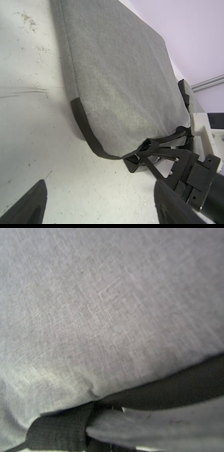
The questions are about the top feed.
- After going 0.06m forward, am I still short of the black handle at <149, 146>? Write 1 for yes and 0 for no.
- 1
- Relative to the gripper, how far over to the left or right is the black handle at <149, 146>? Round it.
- 7cm right, roughly.
